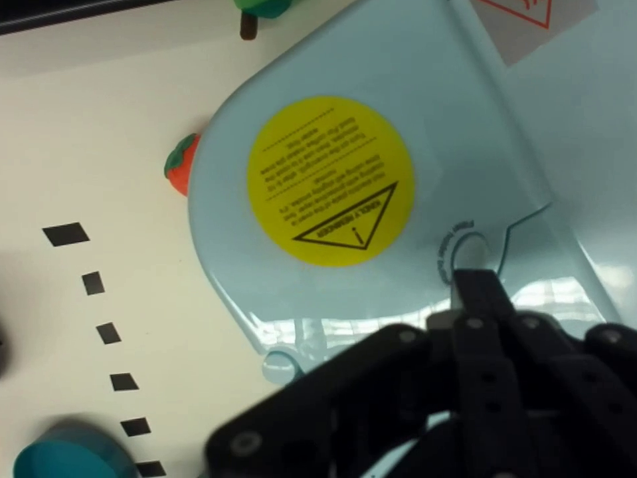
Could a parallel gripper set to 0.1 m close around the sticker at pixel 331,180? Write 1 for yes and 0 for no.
1
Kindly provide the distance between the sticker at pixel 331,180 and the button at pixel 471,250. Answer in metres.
0.059
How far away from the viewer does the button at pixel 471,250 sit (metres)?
0.184
